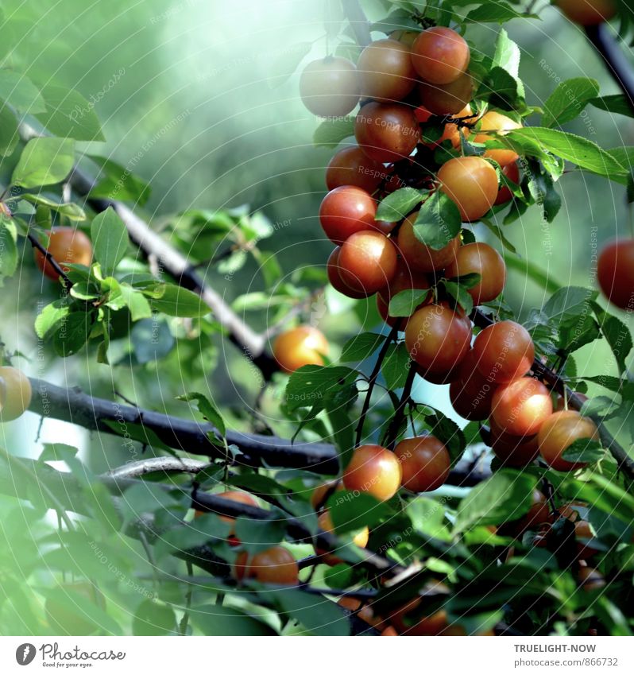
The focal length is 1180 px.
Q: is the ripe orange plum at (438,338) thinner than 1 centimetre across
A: no
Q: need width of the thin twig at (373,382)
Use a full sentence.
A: The width of the thin twig at (373,382) is 0.3 centimetres.
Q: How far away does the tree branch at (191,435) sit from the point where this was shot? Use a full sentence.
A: From the lens, the tree branch at (191,435) is about 60.5 centimetres away.
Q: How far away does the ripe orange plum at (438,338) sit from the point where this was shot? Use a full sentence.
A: Seen from the camera, the ripe orange plum at (438,338) lies at a depth of 48.6 centimetres.
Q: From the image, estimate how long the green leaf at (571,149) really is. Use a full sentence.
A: Measured along its longest side, the green leaf at (571,149) is about 5.0 centimetres.
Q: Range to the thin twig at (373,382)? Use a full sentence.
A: The camera depth at the thin twig at (373,382) is 50.0 centimetres.
